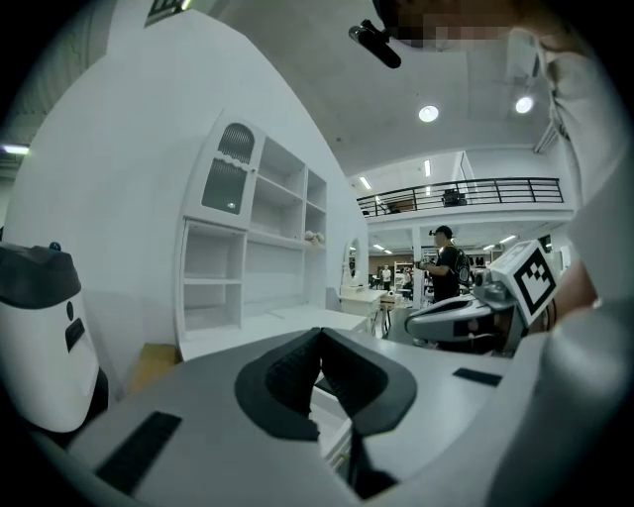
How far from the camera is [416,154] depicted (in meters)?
4.28

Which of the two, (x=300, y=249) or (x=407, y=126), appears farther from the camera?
(x=407, y=126)

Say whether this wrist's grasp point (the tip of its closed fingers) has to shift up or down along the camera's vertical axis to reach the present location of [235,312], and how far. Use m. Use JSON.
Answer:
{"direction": "down", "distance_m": 0.253}

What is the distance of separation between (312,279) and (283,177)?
0.93 metres

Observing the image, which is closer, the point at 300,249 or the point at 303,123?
the point at 300,249

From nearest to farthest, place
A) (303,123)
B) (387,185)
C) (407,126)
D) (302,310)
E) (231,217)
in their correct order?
(231,217) → (302,310) → (303,123) → (407,126) → (387,185)

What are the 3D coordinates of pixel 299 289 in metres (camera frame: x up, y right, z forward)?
(-0.322, -0.161, 1.286)

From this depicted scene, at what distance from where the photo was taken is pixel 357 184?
6.42m

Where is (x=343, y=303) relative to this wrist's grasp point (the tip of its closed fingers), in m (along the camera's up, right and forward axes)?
(-0.547, 0.292, 1.601)

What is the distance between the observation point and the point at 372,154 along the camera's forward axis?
478.9cm

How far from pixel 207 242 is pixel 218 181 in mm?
351

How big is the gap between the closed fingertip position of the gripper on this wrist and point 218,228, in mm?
668

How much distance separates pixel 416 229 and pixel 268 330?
13.814 ft

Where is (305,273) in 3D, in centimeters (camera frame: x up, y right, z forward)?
(-18.7, -11.1, 133.1)

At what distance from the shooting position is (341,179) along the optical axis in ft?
6.73

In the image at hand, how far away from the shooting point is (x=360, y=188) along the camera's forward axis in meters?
6.63

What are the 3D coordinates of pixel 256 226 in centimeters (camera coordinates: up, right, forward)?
(18.7, -43.2, 99.0)

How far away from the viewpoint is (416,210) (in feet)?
12.02

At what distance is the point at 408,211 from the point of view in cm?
374.6

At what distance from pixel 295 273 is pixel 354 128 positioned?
5153mm

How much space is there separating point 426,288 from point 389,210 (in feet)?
8.68

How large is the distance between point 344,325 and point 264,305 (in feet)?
1.85

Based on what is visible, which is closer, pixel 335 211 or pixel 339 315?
pixel 339 315

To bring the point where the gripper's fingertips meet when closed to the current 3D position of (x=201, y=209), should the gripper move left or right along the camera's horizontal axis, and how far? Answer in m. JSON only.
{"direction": "left", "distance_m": 0.485}

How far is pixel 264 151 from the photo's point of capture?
90.3 centimetres

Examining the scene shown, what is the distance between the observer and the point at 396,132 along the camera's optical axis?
3.72 metres

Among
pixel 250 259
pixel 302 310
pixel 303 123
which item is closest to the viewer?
pixel 250 259
